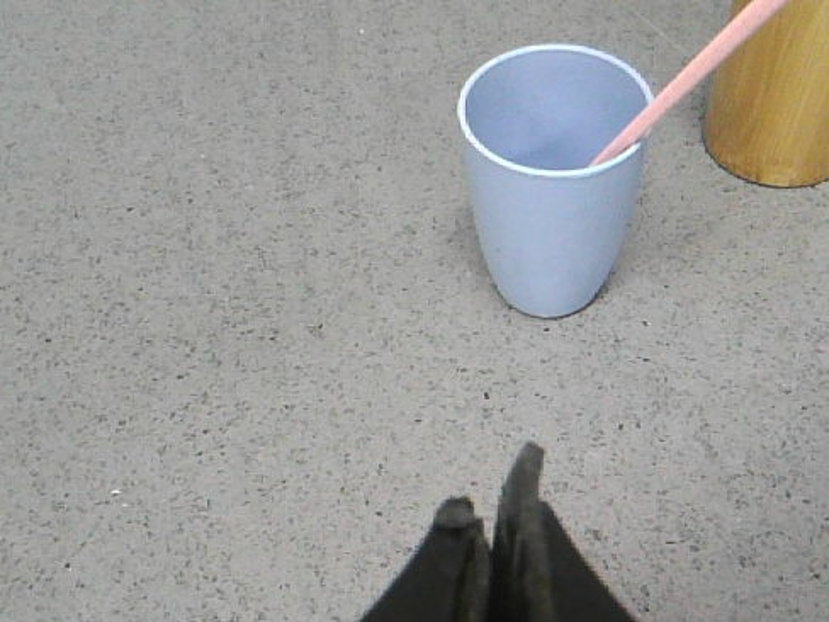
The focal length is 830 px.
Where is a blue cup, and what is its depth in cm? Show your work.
Position in the image: (542, 109)
Edge pixels: (527, 313), (562, 45)
Span in the image = √((562 − 527)² + (313 − 45)²) = 270 px
Actual span ≈ 11.9 cm
Distance = focal length × actual span ÷ span in the image = 830 × 11.9 ÷ 270 = 36.6 cm
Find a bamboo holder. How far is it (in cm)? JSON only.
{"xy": [792, 97], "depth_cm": 40.6}
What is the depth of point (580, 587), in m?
0.093
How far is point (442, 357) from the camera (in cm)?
39.3
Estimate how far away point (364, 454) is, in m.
0.365
